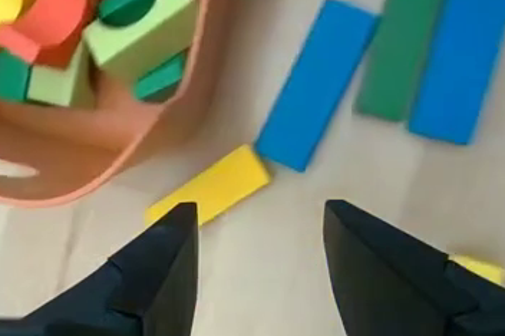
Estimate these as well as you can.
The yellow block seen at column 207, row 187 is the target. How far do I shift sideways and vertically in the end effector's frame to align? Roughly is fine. Left by 2 cm and down by 5 cm.
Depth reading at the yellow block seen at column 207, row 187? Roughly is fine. Approximately 26 cm.
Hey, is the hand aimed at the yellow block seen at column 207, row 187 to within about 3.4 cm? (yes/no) No.
